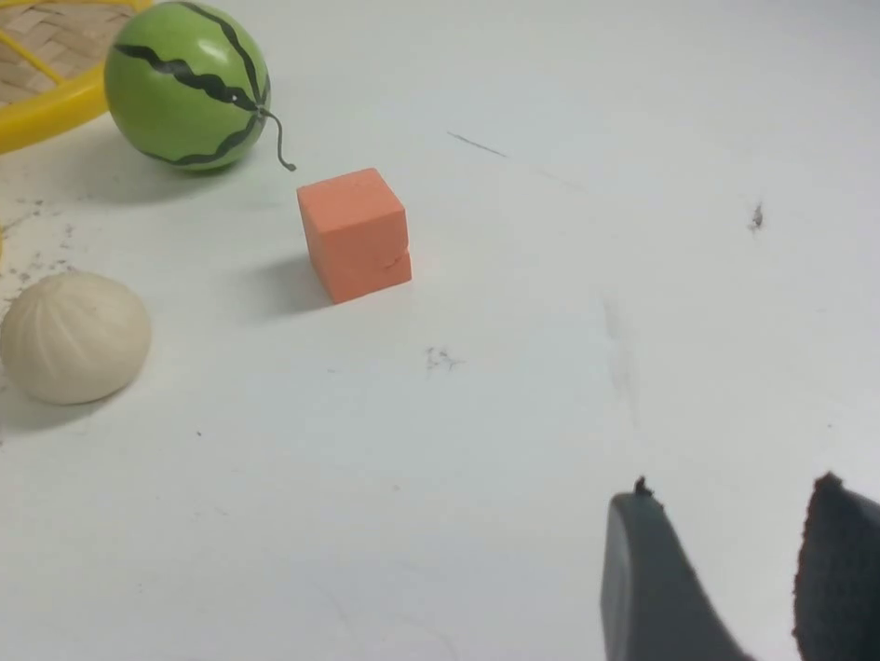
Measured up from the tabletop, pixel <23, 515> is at 0.000 metres.
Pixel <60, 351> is 0.029 metres above the tabletop.
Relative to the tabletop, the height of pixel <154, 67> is 0.065 metres.
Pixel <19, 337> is 0.033 metres above the tabletop.
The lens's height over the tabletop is 0.219 metres.
